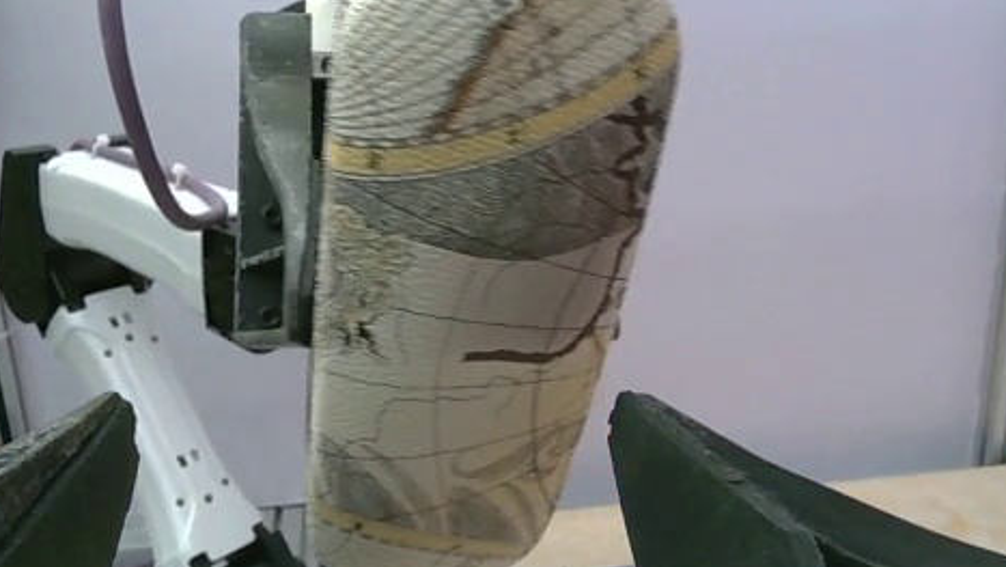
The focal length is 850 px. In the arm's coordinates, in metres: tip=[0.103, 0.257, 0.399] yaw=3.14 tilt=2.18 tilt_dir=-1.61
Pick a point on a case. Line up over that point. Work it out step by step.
Case: pixel (477, 225)
Where the gripper would land: (379, 410)
Error right in the image ≈ 0.018 m
Error up in the image ≈ 0.004 m
Image right, in the arm's axes = (cos(yaw), sin(yaw)) = (cos(3.14), sin(3.14)) = (-1.000, 0.002)
Image up, in the arm's axes = (-sin(yaw), cos(yaw)) = (-0.002, -1.000)
Move = error right × image right + error up × image up = 0.018 × (-1.000, 0.002) + 0.004 × (-0.002, -1.000) = (-0.018, -0.004) m
Target = tip + move = (0.103, 0.257) + (-0.018, -0.004) = (0.085, 0.253) m
Length of the move = √((-0.018)² + (-0.004)²) = 0.018 m
Lined up before moving (within 0.02 m)? 0.018 < 0.02, so yes
